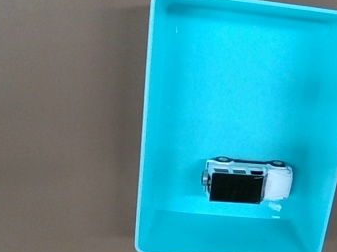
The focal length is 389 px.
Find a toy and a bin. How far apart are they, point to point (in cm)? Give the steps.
Toy: at (248, 179), depth ≈ 50.0 cm
Bin: at (236, 80), depth ≈ 49.1 cm
Difference across the image ≈ 12.7 cm
Depth difference = 50.0 − 49.1 = 0.9 cm
Distance = √(difference across the image² + depth difference²) = √(12.7² + 0.9²) = 12.7 cm
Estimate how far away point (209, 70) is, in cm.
48.3
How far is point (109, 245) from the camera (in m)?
0.55
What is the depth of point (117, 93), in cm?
48.6
